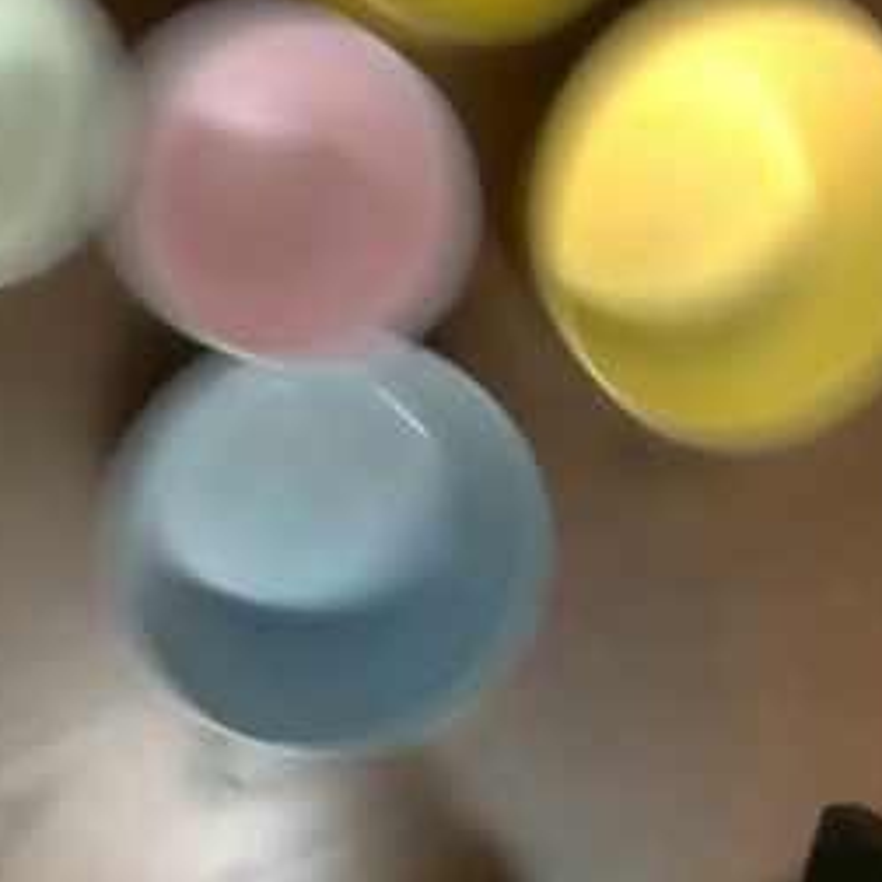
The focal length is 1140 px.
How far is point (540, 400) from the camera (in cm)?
35.4
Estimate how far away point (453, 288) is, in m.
0.341
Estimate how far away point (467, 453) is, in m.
0.349
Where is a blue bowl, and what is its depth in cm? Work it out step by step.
Pixel: (330, 516)
Opposite edges: (110, 561), (547, 544)
Apparent size = √((547 - 110)² + (561 - 544)²) = 437 px
Real size ≈ 13.0 cm
Depth = focal length · real size / apparent size = 1140 · 13.0 / 437 = 33.9 cm
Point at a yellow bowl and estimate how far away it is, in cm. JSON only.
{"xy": [736, 176], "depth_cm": 34.6}
